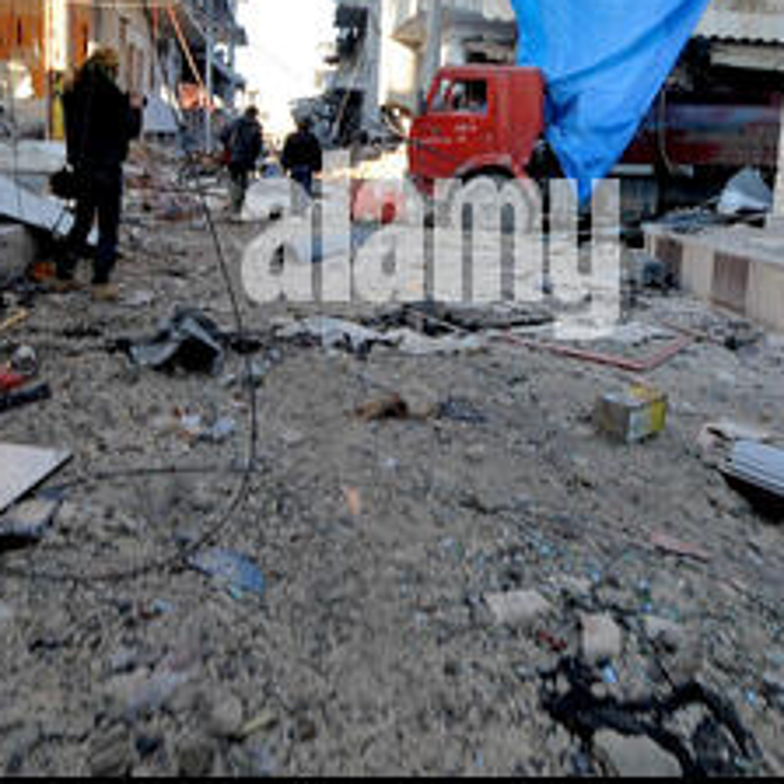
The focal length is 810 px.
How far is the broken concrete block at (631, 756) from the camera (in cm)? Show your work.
Opposite edges: (593, 756), (677, 759)
Actual size ≈ 16.9 cm
Size in pixels = √((677 − 593)² + (759 − 756)²) = 84 px
Distance from the camera = focal length × actual size / size in pixels = 810 × 16.9 / 84 = 163.0 cm
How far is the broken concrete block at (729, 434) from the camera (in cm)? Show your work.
Opposite edges: (697, 440), (768, 432)
Actual size ≈ 31.0 cm
Size in pixels = √((768 − 697)² + (440 − 432)²) = 71 px
Distance from the camera = focal length × actual size / size in pixels = 810 × 31.0 / 71 = 353.7 cm
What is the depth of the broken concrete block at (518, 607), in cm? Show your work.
Opposite edges: (488, 612), (550, 603)
Actual size ≈ 16.5 cm
Size in pixels = √((550 − 488)² + (612 − 603)²) = 63 px
Distance from the camera = focal length × actual size / size in pixels = 810 × 16.5 / 63 = 212.1 cm
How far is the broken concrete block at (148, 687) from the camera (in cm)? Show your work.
Opposite edges: (108, 699), (190, 673)
Actual size ≈ 18.1 cm
Size in pixels = √((190 − 108)² + (699 − 673)²) = 86 px
Distance from the camera = focal length × actual size / size in pixels = 810 × 18.1 / 86 = 170.5 cm
